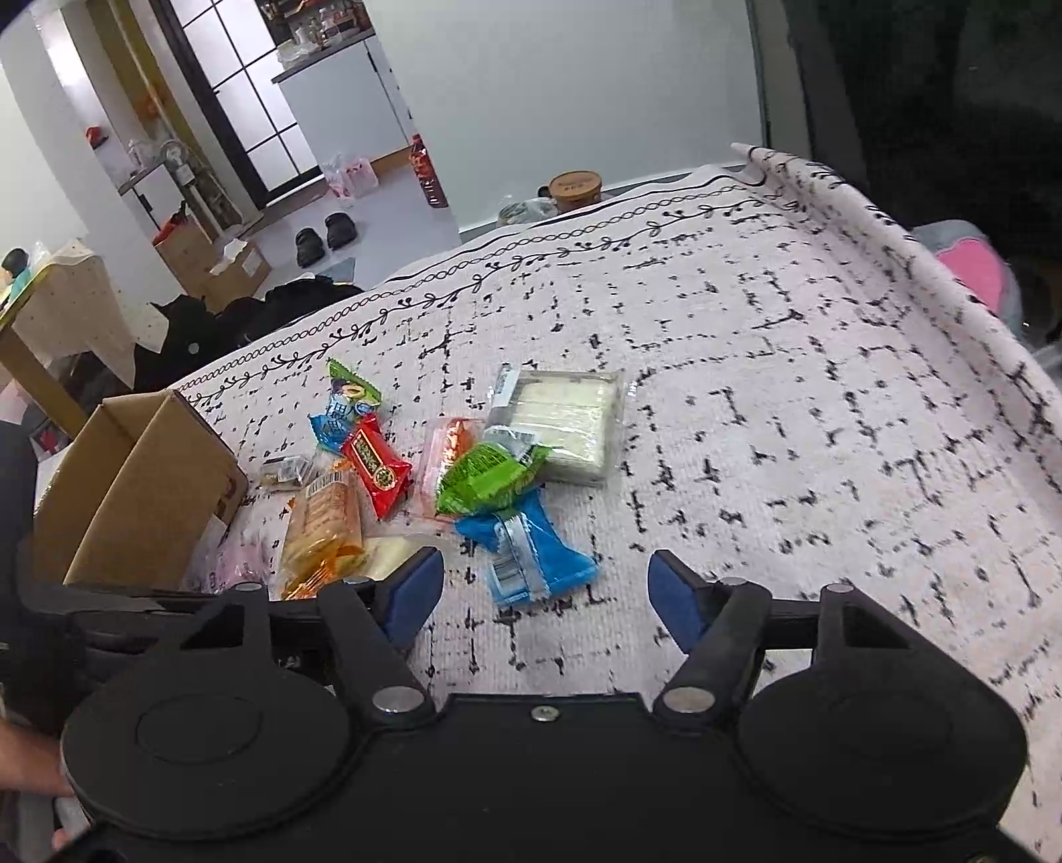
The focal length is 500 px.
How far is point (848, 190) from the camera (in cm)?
23.7
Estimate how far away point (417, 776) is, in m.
0.043
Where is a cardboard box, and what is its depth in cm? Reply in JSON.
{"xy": [138, 486], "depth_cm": 22.9}
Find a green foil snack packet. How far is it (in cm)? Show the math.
Location: (492, 474)
Edge pixels: (490, 511), (496, 442)
Apparent size = √((496 − 490)² + (511 − 442)²) = 69 px
Real size ≈ 3.0 cm
Distance = focal length × real size / apparent size = 500 × 3.0 / 69 = 21.7 cm
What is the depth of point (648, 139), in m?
1.160
